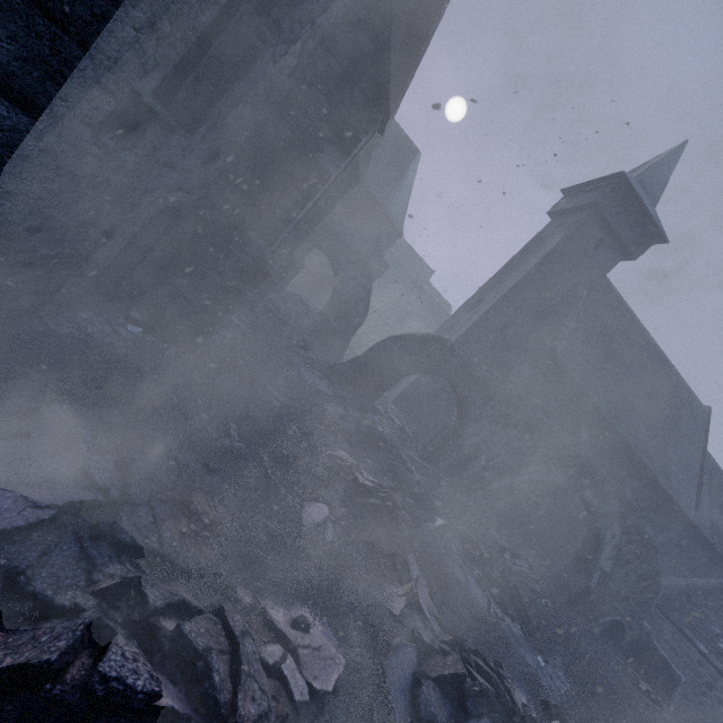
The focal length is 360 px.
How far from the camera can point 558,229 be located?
18734 millimetres

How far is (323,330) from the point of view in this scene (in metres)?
13.0

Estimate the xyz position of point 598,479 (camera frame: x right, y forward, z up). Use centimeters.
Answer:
(864, 1320, -431)

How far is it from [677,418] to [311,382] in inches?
877

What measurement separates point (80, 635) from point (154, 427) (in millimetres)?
2461

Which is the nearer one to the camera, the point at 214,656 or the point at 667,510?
the point at 214,656

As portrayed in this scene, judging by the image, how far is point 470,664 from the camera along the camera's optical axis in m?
4.71

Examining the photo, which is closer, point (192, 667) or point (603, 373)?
point (192, 667)

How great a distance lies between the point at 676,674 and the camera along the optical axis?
13547 millimetres

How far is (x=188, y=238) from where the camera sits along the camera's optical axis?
5.63 metres

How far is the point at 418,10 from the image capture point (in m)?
6.41

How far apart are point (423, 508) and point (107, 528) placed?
7.01m

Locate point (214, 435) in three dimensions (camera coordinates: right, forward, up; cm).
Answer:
(-200, 491, -100)

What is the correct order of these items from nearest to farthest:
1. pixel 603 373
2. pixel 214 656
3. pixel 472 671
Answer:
pixel 214 656 < pixel 472 671 < pixel 603 373

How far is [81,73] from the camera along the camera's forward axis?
8.27 ft

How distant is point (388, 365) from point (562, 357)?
29.1 ft

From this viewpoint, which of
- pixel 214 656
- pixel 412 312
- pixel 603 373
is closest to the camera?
pixel 214 656

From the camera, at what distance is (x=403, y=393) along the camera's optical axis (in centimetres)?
1881

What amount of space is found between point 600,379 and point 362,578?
692 inches

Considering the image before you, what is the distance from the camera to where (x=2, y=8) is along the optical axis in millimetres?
1003

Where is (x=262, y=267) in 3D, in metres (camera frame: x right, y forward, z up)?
(-1.59, 5.82, 1.52)

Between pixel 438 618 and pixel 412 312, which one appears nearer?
pixel 438 618

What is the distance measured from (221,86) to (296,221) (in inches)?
83.0
